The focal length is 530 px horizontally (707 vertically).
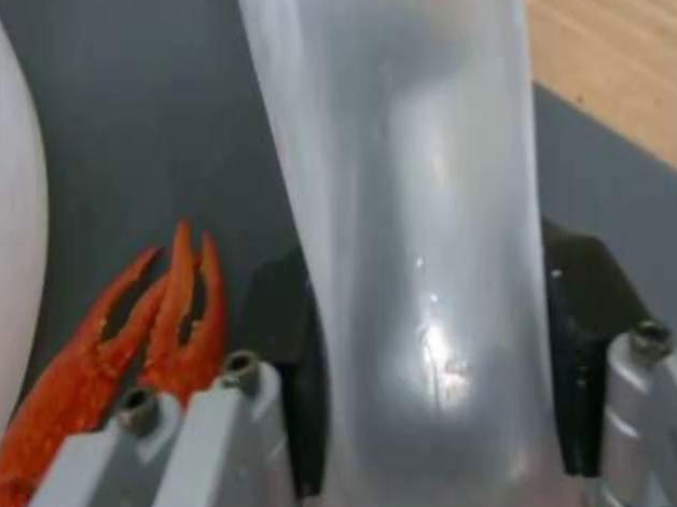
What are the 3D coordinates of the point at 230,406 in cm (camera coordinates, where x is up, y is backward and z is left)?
(-1.7, -8.0, 1.6)

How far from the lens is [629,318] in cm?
8.7

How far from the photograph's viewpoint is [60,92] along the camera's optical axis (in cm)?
17.7

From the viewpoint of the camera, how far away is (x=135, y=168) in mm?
170

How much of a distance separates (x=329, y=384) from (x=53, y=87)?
135 millimetres

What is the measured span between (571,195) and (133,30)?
0.506ft

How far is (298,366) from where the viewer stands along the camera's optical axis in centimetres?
9.1

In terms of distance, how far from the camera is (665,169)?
0.165 meters

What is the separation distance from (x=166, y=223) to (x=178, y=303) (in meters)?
0.023

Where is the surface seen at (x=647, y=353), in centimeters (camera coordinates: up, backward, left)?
(-1.2, -7.9, -4.8)

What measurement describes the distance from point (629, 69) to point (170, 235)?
0.163 metres

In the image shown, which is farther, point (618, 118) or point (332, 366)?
point (618, 118)

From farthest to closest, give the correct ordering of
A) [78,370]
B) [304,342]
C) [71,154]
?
1. [71,154]
2. [78,370]
3. [304,342]

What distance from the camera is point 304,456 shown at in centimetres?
9.6

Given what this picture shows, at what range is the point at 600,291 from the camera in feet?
0.305

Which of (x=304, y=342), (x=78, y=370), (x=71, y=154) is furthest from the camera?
(x=71, y=154)

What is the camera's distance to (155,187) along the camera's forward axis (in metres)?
0.168

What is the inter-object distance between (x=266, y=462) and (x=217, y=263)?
7.9 cm

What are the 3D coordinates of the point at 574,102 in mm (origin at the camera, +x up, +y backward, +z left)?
(40, -177, -83)

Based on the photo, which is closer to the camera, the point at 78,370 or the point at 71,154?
the point at 78,370

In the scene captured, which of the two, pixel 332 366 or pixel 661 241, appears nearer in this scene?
pixel 332 366

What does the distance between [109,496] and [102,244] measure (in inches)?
3.98

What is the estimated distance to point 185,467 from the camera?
73mm
